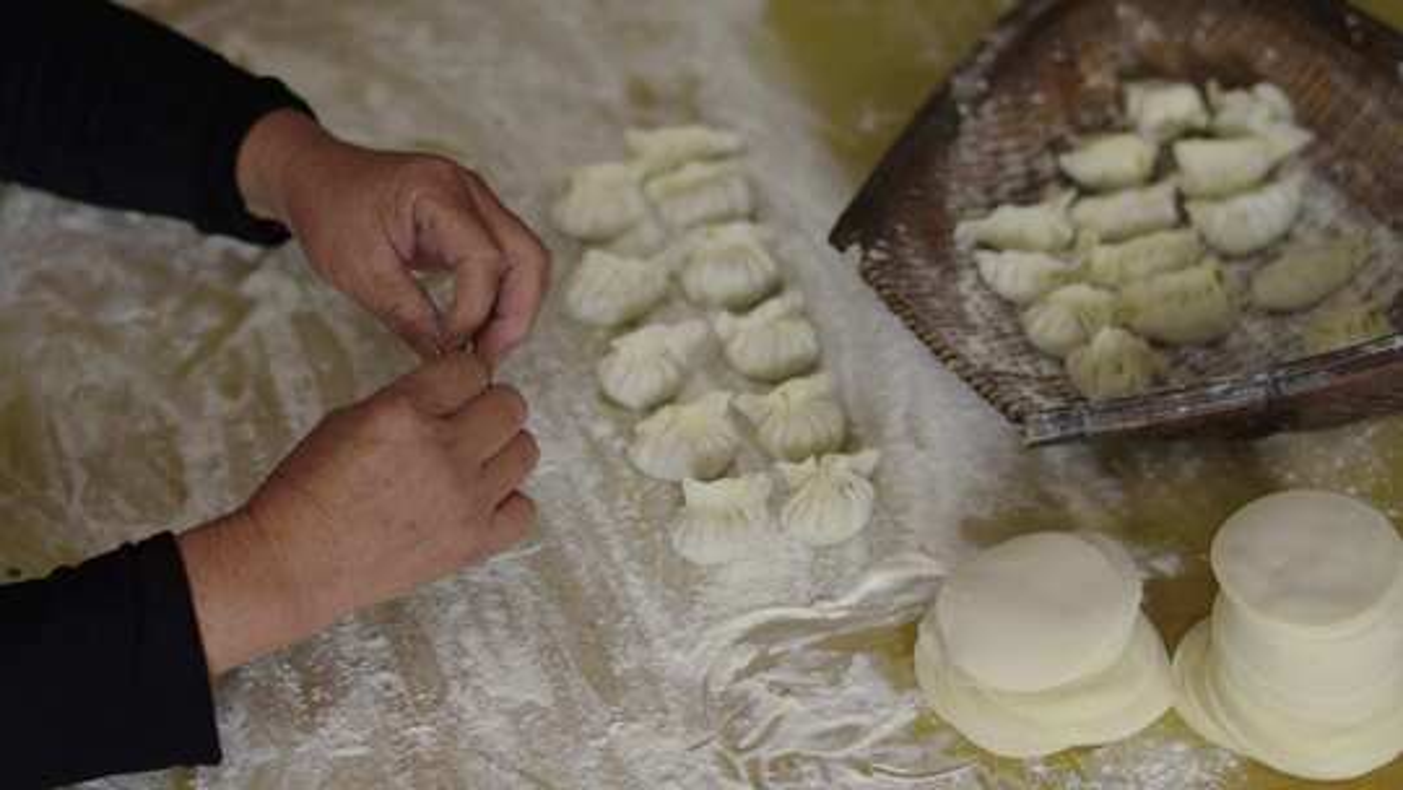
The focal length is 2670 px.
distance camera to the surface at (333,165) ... 43.6 in
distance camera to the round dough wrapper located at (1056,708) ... 38.2 in
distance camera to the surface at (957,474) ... 42.9 in
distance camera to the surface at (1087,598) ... 38.1 in
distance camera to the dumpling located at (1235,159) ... 46.0 in
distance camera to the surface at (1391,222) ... 44.3 in
